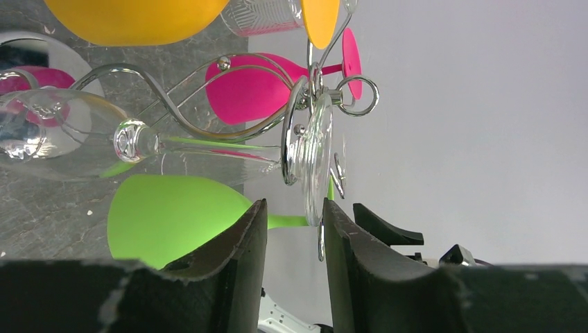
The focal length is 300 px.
Check the photo: how much farther is the surface at <119, 241> than the surface at <229, 273> (centimetres)? Tell me briefly.
Around 15.2 centimetres, I think.

Depth ordering question: the surface at <55, 75> in front of the surface at <445, 148> relative to the camera? Reply YES or NO.
YES.

Checking: how far is the surface at <230, 250> from my camera right now (centimetres)? Tell me briefly.
Approximately 8.4 centimetres.

Let me know whether the surface at <476, 243> is farther from the camera than 40 centimetres. Reply YES or NO.
YES.

Find the distance between the surface at <45, 245> and the camera. [centimetres] Tell me briefly.
34.8 centimetres, roughly.

If you measured straight from the surface at <45, 245> to the surface at <445, 148> with a ruler, what would you get (centimetres)? Answer in a sentence.
My estimate is 79.3 centimetres.

Determine the distance from the surface at <119, 241> to the surface at <55, 75>. [centimetres] Answer in a sentence.
My estimate is 24.7 centimetres.

